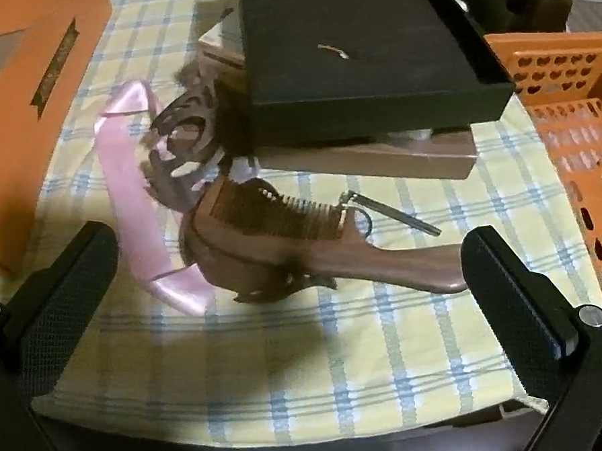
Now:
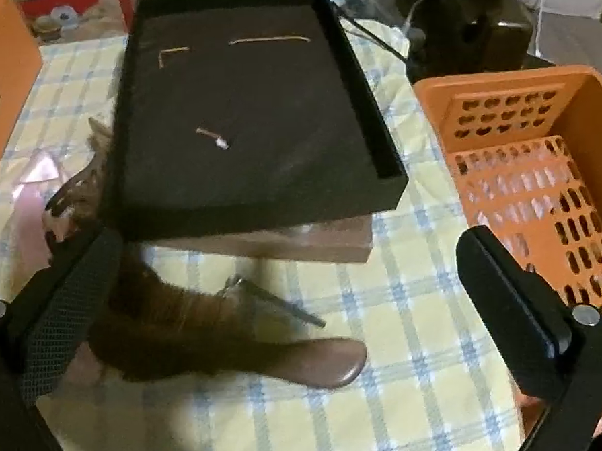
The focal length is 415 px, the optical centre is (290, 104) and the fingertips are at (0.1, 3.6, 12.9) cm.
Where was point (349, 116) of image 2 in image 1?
[451, 41]
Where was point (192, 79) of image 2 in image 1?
[302, 7]
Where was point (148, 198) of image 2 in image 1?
[285, 97]
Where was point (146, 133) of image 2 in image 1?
[267, 47]
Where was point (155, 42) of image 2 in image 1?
out of view
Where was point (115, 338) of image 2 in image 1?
[231, 256]
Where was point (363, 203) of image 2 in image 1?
[477, 107]
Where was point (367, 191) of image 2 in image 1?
[483, 95]
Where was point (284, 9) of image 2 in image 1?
out of view
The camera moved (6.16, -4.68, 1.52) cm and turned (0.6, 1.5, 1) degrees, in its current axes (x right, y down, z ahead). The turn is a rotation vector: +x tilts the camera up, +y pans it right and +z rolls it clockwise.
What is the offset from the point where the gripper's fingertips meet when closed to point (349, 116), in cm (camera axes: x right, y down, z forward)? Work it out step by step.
Same point in image 1: (451, 41)
Lens distortion: too large to triangulate
Depth by eye ≈ 24.0 cm
Right of the camera = (x - centre x) × depth / focal length = (349 - 290) × 24.0 / 415 = 3.4 cm
Down from the camera = (y - centre y) × depth / focal length = (116 - 104) × 24.0 / 415 = 0.7 cm
Offset = (right, down, depth) - fingertips = (3.4, 0.7, 24.0) - (0.1, 3.6, 12.9) = (3.3, -2.9, 11.1) cm
Would the fingertips close on that exact spot? no
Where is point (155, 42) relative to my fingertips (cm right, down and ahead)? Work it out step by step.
Same point in image 1: out of view, so can't triangulate
Depth by eye ≈ 27.5 cm
Right of the camera ≈ -9.4 cm
Down from the camera ≈ -4.4 cm
Offset = (right, down, depth) - fingertips = (-9.4, -4.4, 27.5) - (0.1, 3.6, 12.9) = (-9.5, -8.0, 14.6) cm
Would the fingertips close on that exact spot? no
